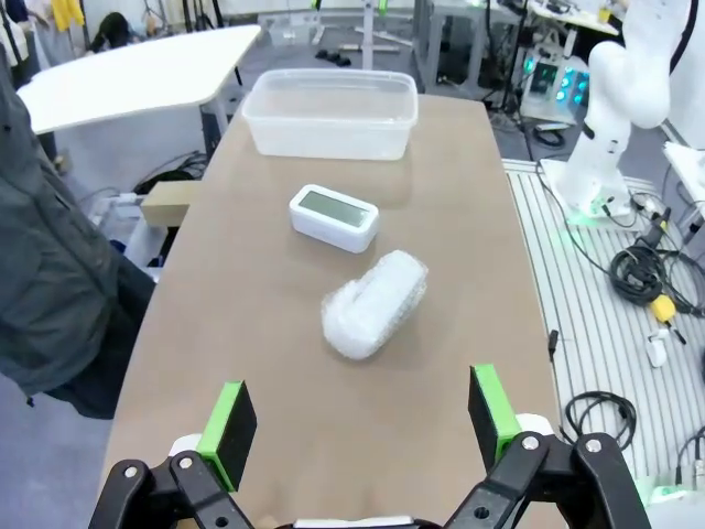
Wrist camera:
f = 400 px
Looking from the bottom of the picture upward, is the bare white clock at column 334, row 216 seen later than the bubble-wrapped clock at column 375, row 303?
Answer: Yes.
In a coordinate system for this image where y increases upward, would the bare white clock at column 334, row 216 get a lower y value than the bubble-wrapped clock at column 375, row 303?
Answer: No.
